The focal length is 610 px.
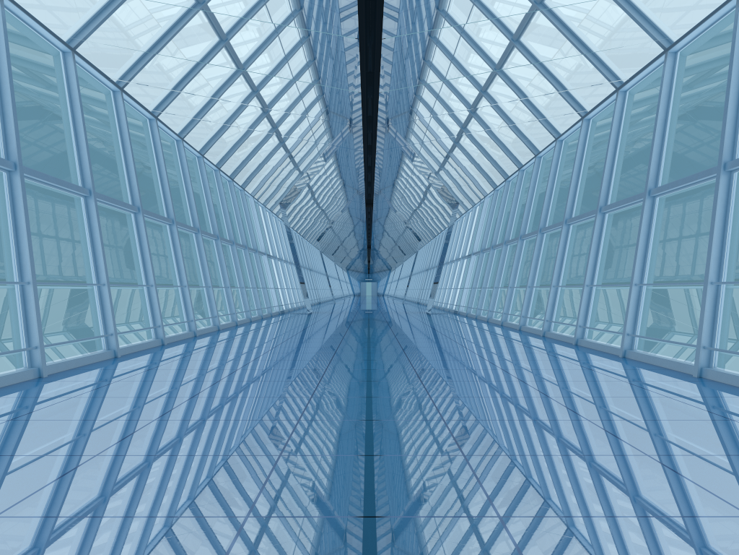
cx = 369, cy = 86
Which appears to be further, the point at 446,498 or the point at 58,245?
the point at 58,245

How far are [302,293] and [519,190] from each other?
1024 centimetres

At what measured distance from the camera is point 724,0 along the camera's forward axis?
7.96 metres

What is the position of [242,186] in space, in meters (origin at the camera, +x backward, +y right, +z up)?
(-22.32, -4.65, -3.65)

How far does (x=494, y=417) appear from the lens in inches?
172

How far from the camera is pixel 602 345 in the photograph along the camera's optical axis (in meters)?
9.14

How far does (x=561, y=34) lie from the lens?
7957mm

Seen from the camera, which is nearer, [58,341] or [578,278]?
[578,278]

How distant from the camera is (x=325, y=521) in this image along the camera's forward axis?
7.86 ft

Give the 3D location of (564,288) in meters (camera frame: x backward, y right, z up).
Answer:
(-25.57, 8.17, -8.44)

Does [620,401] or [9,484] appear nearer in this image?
[9,484]

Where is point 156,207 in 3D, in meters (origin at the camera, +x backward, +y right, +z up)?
(-28.61, -9.99, -5.65)

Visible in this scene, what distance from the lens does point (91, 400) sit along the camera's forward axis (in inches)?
198

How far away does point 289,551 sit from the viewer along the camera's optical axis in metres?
2.12

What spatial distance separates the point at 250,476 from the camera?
9.76 ft

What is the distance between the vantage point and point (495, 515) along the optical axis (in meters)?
2.46

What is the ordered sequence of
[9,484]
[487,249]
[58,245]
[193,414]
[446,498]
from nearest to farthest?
[446,498], [9,484], [193,414], [487,249], [58,245]

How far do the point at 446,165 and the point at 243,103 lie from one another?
266 inches

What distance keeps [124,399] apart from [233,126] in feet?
26.1

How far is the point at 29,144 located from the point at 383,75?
34195 mm

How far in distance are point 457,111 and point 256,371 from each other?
5.53 metres

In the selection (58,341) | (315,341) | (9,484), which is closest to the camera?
(9,484)

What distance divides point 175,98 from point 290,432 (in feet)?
27.5
